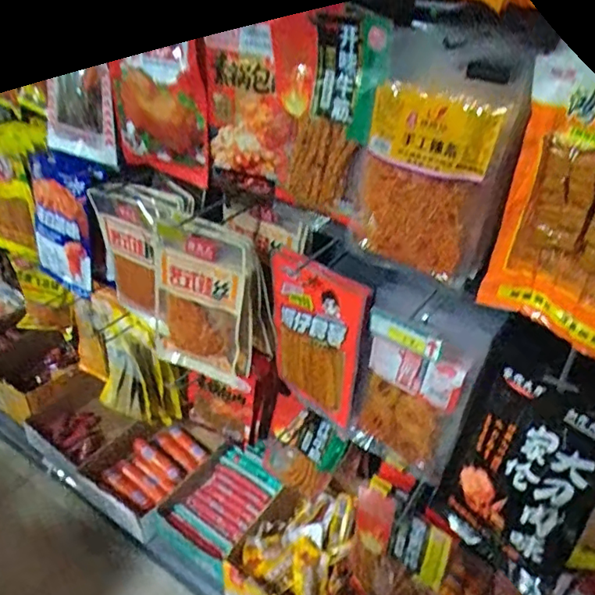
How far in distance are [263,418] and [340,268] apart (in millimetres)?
525

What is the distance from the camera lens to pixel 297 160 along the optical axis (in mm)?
691

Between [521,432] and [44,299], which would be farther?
[44,299]

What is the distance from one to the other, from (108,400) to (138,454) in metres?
0.159

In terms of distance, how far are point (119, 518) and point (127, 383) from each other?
1.039 ft

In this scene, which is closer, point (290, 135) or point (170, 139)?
point (290, 135)

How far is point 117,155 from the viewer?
34.01 inches

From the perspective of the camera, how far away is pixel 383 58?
55.9 centimetres

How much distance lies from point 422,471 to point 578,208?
43.7 cm

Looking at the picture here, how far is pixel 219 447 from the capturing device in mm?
1374

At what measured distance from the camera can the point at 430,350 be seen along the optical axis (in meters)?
0.619

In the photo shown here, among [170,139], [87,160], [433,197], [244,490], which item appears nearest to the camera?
[433,197]

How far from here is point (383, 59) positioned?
0.560 metres

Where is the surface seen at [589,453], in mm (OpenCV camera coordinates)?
(310, 165, 584)

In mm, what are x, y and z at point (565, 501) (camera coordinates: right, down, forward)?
(289, 220, 593)

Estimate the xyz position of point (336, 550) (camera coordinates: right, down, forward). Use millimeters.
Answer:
(83, 533, 1162)

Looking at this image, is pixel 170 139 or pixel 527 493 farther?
pixel 170 139

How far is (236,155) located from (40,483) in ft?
4.410

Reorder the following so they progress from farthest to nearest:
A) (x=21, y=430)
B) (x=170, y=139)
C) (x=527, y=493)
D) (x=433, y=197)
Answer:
(x=21, y=430) > (x=170, y=139) > (x=527, y=493) > (x=433, y=197)

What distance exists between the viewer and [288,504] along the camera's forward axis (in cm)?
123.2

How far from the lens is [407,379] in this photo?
0.723 meters

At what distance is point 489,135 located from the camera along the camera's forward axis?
1.665 ft

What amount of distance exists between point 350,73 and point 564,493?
0.505 m
